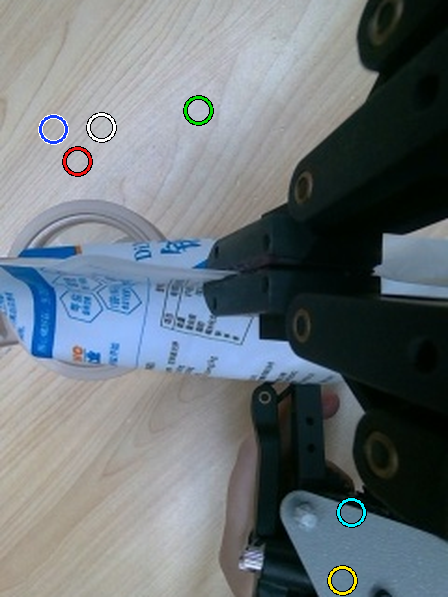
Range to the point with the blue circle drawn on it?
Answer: About 27.1 centimetres
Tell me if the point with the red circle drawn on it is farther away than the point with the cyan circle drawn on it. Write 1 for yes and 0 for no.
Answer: 1
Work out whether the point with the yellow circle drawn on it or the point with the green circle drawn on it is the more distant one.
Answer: The point with the green circle drawn on it
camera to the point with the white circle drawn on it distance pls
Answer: About 26.9 centimetres
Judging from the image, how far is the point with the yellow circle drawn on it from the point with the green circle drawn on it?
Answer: About 25.8 centimetres
